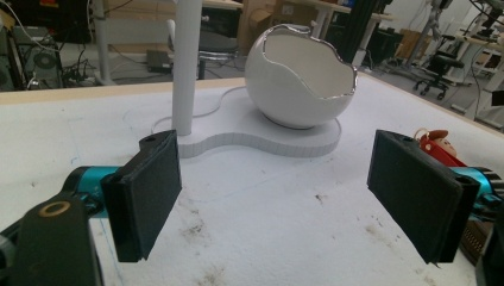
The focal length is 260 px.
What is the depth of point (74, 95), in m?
0.311
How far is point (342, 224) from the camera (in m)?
0.222
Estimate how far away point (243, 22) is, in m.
2.629
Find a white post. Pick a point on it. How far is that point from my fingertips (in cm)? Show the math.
Where the fingertips would meet: at (274, 160), depth ≈ 11.4 cm
White post: at (188, 20), depth ≈ 20.8 cm
Ahead = object depth - fingertip depth = 20.8 - 11.4 = 9.4 cm
Right of the fingertips ≈ -6.1 cm
Down from the fingertips ≈ -10.6 cm
Total distance = √(ahead² + right² + down²) = √(9.4² + (-6.1)² + (-10.6)²) = 15.4 cm
